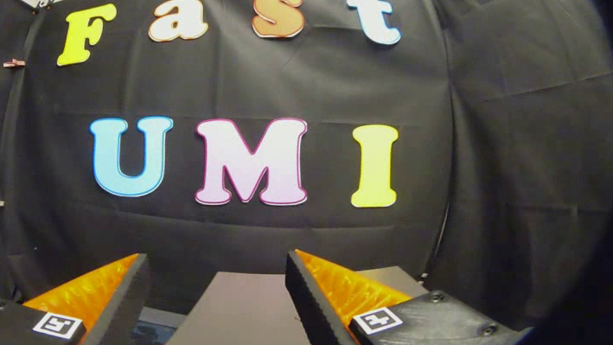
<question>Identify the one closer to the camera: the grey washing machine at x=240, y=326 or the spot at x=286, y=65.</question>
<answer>the grey washing machine at x=240, y=326</answer>
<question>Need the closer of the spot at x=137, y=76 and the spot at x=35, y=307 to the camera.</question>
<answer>the spot at x=35, y=307</answer>
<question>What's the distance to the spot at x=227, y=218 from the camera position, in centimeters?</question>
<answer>85.3 centimeters</answer>
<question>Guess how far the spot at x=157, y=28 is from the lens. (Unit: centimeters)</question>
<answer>81.6 centimeters</answer>
